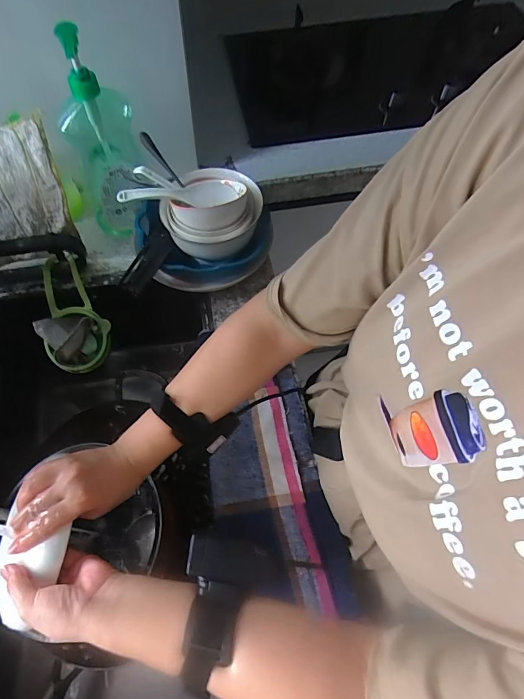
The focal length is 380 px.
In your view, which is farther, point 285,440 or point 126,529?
point 126,529

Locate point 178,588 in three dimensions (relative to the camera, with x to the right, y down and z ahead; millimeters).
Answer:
(-69, 195, 292)

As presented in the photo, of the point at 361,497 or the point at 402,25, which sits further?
the point at 402,25

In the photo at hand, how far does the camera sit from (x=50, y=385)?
79.6 centimetres

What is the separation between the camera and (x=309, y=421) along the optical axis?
1.693 ft

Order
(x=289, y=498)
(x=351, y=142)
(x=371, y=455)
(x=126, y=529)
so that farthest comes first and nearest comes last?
(x=351, y=142)
(x=126, y=529)
(x=289, y=498)
(x=371, y=455)

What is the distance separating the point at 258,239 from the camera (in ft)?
1.930

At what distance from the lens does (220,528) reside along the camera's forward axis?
1.702ft

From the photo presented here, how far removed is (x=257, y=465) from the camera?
484 millimetres

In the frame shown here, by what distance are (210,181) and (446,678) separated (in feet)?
2.018

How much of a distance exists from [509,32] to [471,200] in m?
1.058

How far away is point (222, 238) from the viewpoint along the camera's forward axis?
21.74 inches

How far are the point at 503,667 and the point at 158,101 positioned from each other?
94.5 centimetres

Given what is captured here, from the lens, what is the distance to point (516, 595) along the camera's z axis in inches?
7.54

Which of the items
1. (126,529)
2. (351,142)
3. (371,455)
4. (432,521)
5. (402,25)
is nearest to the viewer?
(432,521)

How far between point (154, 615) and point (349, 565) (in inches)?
9.70

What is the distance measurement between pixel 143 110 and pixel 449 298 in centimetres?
80.9

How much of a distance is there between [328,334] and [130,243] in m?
0.475

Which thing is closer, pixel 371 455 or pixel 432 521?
pixel 432 521

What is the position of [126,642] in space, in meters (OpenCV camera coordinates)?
(-0.101, 0.219, 0.262)

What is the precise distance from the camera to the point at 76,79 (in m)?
0.477

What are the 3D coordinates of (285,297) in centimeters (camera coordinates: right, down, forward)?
(1.8, -4.1, 32.3)

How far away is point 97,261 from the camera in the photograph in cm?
64.0
